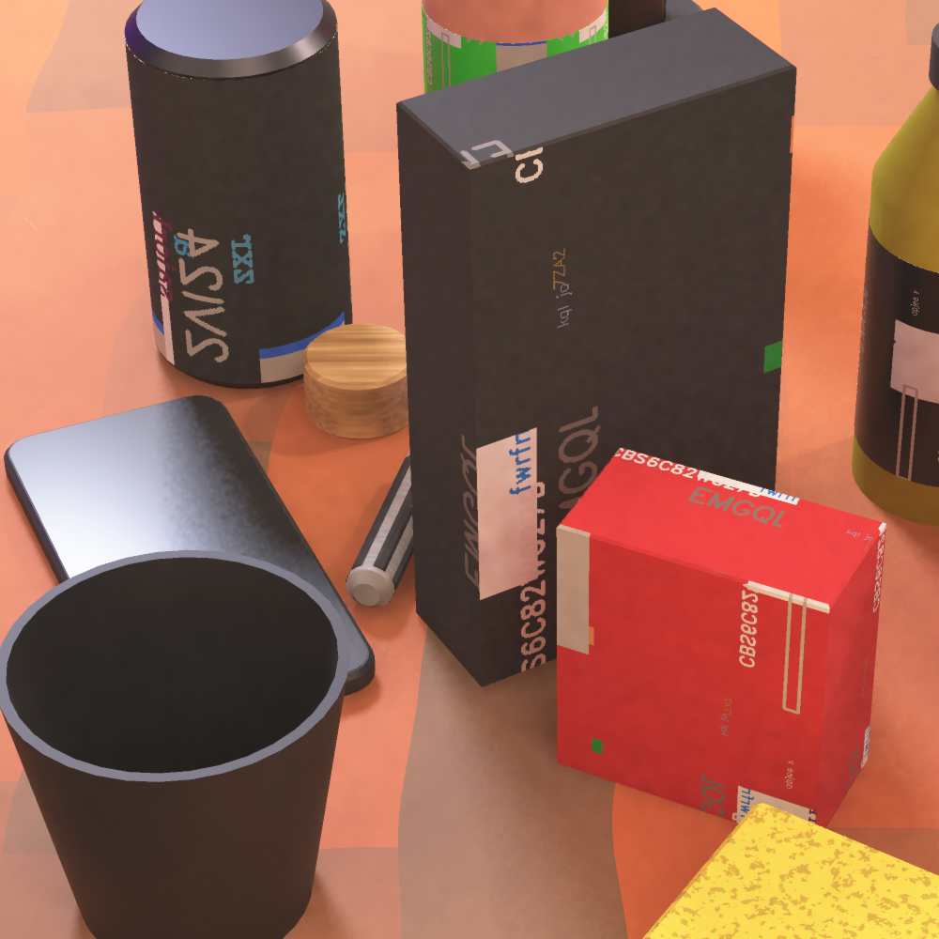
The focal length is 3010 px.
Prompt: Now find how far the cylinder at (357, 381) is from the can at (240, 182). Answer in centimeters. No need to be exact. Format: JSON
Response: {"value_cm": 7}

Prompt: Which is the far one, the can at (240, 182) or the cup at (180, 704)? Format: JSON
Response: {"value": "can"}

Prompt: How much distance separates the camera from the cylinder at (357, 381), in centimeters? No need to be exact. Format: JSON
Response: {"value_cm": 95}

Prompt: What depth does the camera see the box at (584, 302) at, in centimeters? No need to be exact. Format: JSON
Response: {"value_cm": 80}

